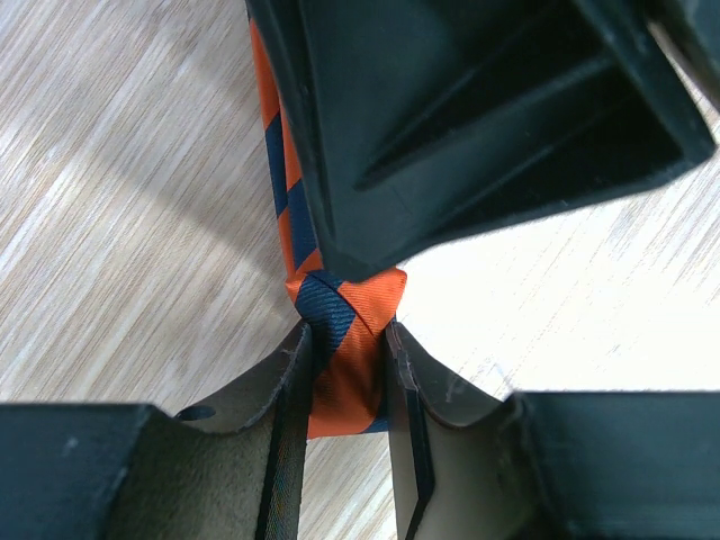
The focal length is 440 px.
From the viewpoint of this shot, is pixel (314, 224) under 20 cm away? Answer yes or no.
Yes
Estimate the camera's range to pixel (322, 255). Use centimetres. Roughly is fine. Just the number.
10
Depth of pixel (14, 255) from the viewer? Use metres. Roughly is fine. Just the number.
0.14
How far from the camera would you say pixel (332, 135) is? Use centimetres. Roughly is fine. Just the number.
7
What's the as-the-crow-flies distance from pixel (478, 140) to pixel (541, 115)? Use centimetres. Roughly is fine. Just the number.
1
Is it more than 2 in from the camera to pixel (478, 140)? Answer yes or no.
Yes
